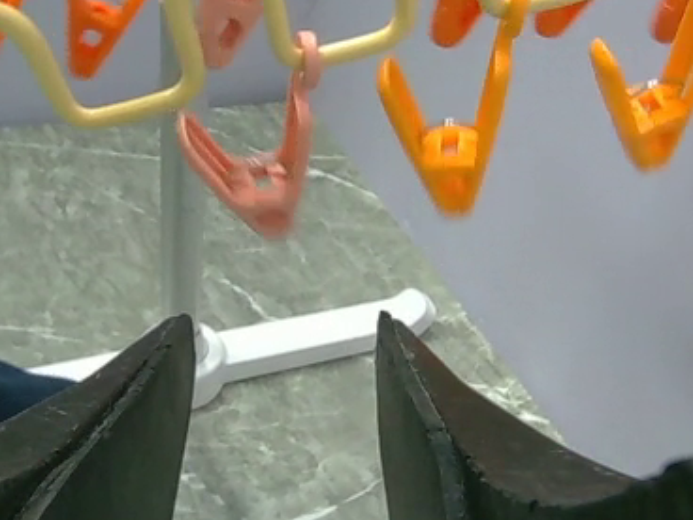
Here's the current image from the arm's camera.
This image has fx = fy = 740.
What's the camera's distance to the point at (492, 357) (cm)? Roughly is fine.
55 cm
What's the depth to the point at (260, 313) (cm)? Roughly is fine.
55 cm
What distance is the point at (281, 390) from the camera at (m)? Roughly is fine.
0.50 m
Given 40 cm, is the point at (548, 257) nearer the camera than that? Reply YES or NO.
NO
